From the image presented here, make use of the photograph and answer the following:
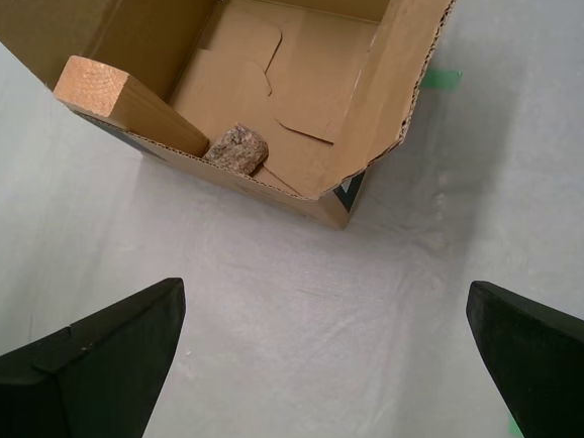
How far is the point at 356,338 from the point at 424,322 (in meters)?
0.06

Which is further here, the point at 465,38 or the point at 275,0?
the point at 275,0

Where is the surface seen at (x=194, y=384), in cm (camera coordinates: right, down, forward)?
(-8.6, 14.6, 34.4)

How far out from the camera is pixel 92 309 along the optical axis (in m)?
0.39

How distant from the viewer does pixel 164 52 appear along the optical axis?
15.67 inches

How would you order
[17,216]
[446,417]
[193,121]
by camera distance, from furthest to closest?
[17,216] > [193,121] > [446,417]

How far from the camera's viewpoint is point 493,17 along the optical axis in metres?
0.35

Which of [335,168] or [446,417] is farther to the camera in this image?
[446,417]

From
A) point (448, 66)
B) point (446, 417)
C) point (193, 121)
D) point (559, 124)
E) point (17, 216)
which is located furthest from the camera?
point (17, 216)

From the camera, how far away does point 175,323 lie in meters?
0.10

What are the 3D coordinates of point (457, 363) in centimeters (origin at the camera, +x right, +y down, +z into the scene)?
(12.5, 11.0, 29.3)

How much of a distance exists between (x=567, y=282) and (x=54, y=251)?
48.2 cm

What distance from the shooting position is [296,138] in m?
0.37

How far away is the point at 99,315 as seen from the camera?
8.0 cm

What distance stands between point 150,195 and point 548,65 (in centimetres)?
38.6

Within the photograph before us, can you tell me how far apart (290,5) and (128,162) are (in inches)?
9.37

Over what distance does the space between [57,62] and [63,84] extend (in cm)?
3.0

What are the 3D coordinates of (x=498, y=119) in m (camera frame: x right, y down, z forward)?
(0.174, -0.084, 0.330)

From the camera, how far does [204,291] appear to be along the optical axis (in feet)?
1.19

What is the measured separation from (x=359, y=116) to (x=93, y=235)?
12.62 inches

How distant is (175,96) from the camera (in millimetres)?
420

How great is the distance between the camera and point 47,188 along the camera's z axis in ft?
1.46

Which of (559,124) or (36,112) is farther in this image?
(36,112)
